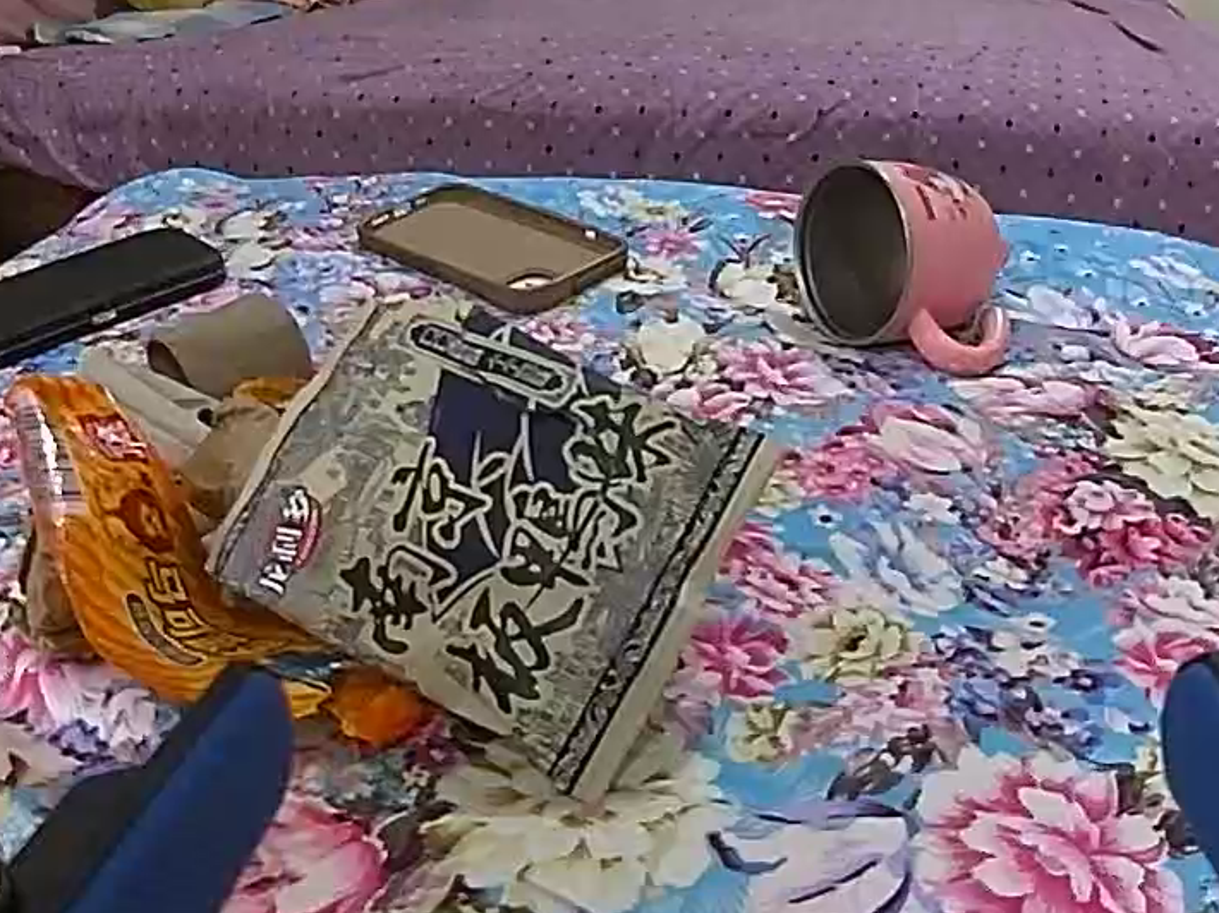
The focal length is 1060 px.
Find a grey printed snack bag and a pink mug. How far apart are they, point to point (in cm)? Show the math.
Grey printed snack bag: at (510, 529), depth ~ 23.2 cm
Pink mug: at (897, 261), depth ~ 45.0 cm
Gap across the image ~ 14.6 cm
Depth gap = 45.0 - 23.2 = 21.8 cm
Straight-line distance = sqrt(gap across the image**2 + depth gap**2) = sqrt(14.6**2 + 21.8**2) = 26.2 cm
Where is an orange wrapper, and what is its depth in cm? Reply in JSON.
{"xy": [115, 544], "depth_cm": 22.9}
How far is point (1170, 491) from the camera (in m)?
0.33
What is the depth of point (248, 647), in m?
0.24
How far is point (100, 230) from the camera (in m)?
0.56
